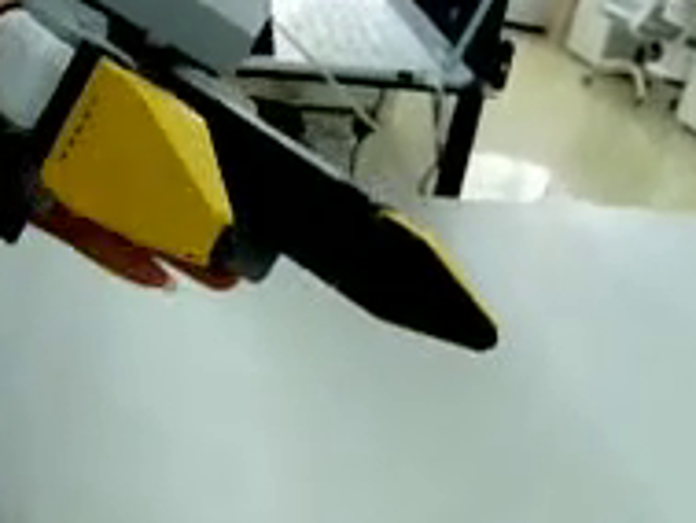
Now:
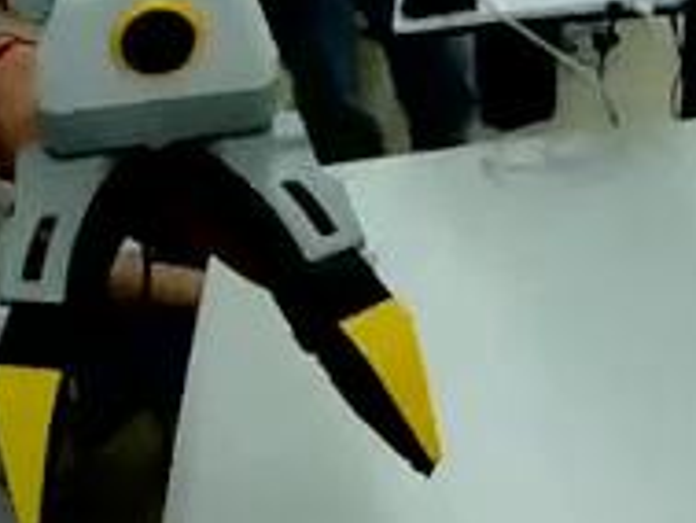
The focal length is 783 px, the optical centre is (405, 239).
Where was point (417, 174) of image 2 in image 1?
hidden
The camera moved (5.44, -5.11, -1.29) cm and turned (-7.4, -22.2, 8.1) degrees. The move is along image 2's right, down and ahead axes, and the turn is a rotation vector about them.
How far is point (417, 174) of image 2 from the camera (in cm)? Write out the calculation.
In image 1: hidden, so can't triangulate
Depth ~ 65.7 cm
